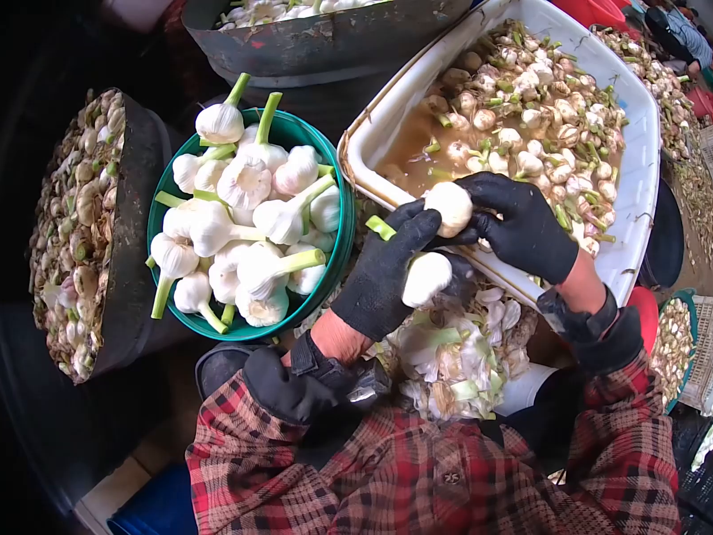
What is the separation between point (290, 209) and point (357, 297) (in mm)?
124

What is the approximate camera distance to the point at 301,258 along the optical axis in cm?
26.3

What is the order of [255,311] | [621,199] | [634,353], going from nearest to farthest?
[634,353], [255,311], [621,199]

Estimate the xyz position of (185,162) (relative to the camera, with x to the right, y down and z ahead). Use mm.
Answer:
(-244, -145, 308)

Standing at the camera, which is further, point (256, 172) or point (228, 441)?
point (256, 172)

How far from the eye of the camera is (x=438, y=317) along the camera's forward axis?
1.406ft

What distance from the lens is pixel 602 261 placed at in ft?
1.164

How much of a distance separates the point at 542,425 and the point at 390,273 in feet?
1.215

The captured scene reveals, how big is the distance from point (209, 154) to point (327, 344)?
0.319 meters

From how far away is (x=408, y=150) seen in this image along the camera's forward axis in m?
0.426

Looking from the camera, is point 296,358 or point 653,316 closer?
point 296,358

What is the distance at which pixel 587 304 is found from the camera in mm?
181

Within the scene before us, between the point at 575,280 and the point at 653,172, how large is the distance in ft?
1.538

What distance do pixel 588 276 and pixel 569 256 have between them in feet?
0.091

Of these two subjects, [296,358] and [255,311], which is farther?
[255,311]

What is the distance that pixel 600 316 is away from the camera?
0.171 m

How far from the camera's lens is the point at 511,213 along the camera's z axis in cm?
20.3

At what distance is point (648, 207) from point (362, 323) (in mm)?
554

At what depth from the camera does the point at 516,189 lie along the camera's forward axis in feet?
0.638

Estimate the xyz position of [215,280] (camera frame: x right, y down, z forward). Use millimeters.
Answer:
(-185, 15, 325)

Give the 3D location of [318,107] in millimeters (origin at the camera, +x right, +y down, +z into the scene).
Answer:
(-92, -333, 500)

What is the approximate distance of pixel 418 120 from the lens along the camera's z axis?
1.372 ft

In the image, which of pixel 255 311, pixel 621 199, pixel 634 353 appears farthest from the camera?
pixel 621 199
